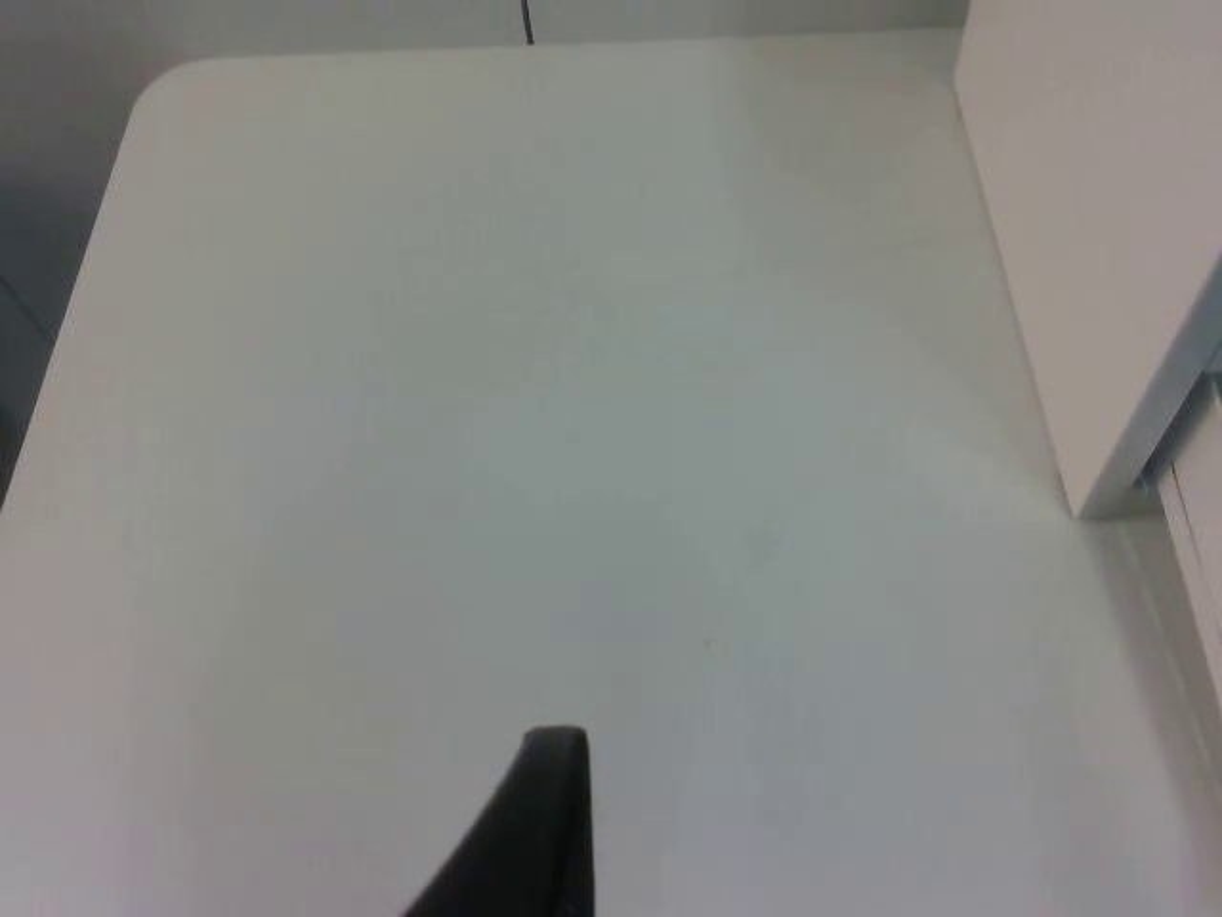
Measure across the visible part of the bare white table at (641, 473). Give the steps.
Physical size: about 44.2 cm
Edges: (16, 473), (1053, 473)
Size in the image = 1053 - 16 = 1037 px
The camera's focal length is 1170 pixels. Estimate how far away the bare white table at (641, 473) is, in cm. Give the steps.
Depth = focal length * physical size / size in the image = 1170 * 44.2 / 1037 = 49.9 cm
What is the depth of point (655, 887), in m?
0.407
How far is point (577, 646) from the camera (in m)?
0.455
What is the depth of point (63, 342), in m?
0.553
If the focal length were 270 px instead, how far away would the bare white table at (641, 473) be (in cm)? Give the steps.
Depth = focal length * physical size / size in the image = 270 * 44.2 / 1037 = 11.5 cm
